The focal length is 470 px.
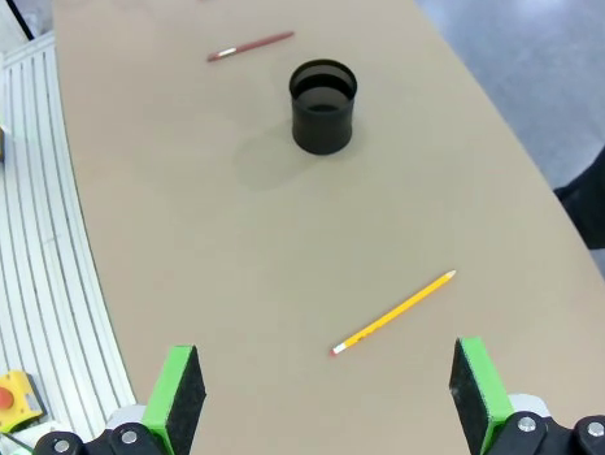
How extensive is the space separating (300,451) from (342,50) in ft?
1.84

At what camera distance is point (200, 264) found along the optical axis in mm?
574

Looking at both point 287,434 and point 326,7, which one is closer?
point 287,434

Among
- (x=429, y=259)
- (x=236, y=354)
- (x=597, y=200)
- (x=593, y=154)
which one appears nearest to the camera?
(x=236, y=354)

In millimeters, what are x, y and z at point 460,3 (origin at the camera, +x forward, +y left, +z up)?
(1991, -742, 1063)

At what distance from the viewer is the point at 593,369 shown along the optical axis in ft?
1.65

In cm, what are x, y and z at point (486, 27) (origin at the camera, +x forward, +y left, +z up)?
(192.7, -83.6, 91.3)

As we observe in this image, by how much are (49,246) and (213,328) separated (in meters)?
0.39

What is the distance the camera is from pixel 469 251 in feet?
1.86

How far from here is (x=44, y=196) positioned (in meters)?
0.77

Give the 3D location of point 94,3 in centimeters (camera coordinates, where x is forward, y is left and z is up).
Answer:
(76.0, 39.4, 41.6)

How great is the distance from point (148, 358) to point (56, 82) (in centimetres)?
64.5

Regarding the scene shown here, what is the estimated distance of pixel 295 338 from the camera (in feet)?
1.76

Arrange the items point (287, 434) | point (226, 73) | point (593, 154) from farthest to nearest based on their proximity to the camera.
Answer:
point (593, 154)
point (226, 73)
point (287, 434)

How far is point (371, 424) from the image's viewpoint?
19.57 inches

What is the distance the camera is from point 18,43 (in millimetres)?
1151

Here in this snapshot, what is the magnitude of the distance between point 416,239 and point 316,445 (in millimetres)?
273

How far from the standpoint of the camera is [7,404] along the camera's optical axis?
55.9cm

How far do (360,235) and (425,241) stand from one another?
0.08 meters

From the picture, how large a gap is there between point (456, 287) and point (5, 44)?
1343 millimetres

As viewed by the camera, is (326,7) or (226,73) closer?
(226,73)

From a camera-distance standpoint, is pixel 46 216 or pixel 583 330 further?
pixel 46 216

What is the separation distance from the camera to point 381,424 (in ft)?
1.63
